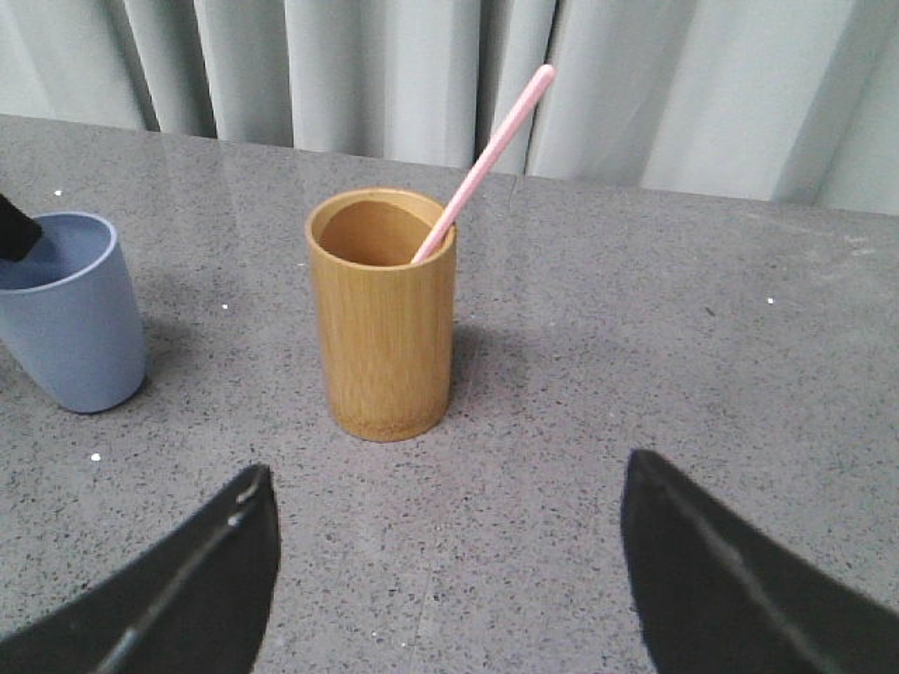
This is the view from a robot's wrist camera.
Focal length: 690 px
### In a mirror-image copy of this picture, where would the bamboo cylinder at (x=382, y=308) be relative to the blue cup: right or left?
Left

### Were the wrist camera rolled upside down about its lens axis, would the bamboo cylinder at (x=382, y=308) show up to the left or right of the blue cup?
Left

